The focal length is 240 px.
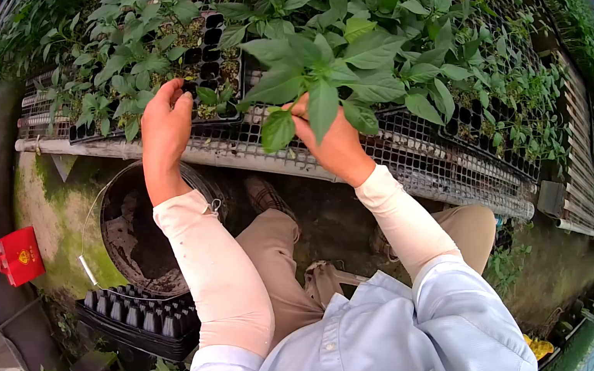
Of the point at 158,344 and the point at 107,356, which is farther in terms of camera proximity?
the point at 107,356

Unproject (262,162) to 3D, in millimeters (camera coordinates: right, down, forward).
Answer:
(-72, -48, 493)

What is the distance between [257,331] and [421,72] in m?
0.375

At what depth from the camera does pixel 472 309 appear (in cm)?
14.2

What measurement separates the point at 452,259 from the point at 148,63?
515 mm

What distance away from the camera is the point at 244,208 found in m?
0.779

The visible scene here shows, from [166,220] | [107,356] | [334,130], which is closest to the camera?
[166,220]

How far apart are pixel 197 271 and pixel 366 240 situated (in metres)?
0.705

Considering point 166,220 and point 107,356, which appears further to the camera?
point 107,356

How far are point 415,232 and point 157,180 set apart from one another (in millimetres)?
332

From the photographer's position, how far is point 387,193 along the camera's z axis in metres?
0.301

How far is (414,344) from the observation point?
15.3 centimetres

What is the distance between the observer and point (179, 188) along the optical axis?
9.55 inches

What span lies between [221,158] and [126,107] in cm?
23.9

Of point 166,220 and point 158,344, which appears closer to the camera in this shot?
point 166,220

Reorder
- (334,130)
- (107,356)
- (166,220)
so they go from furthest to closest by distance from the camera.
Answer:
(107,356) > (334,130) > (166,220)

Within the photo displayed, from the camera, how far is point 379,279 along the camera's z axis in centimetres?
47.9

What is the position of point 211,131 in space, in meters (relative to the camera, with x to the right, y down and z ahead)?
(-0.184, -0.119, 0.486)

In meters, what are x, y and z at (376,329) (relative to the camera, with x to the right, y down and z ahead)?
(0.087, 0.152, 0.209)

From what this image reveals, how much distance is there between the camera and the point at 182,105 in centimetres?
26.0

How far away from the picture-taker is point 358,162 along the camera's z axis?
0.993 ft

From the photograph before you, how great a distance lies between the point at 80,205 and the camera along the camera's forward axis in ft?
2.462

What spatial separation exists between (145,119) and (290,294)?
1.060 feet
